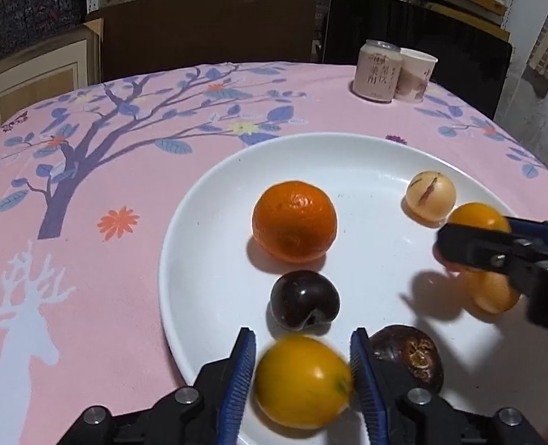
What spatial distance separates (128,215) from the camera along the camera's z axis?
0.214 meters

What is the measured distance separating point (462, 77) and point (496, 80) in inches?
10.19

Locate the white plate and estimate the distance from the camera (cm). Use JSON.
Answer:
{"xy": [205, 242], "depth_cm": 17.1}

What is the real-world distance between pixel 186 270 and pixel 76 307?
8.2cm

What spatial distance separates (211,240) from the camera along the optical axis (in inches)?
6.90

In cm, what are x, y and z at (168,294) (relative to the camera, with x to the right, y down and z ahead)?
(-4.6, 3.0, 12.6)

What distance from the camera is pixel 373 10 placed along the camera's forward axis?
0.974 meters

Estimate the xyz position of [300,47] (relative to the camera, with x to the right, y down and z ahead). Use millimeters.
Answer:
(92, -718, 1128)

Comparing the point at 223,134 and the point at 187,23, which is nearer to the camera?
the point at 223,134

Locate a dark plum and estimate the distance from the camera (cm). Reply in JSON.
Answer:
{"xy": [304, 300], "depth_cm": 13.4}

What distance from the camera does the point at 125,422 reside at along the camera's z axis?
6.5 cm

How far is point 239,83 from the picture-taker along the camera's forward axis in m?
0.431

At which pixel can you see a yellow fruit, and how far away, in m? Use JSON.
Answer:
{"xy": [302, 382], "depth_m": 0.093}

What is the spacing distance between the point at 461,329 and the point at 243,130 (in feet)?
0.898

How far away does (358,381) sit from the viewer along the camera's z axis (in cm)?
9.0

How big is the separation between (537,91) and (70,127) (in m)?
1.816

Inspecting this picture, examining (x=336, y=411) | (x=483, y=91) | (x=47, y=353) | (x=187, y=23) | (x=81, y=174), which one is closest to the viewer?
(x=336, y=411)

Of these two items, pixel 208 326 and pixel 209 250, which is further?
pixel 209 250

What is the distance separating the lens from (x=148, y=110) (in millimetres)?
362

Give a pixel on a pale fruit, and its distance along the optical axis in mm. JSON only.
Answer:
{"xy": [429, 195], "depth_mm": 204}

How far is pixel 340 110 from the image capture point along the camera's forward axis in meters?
0.384
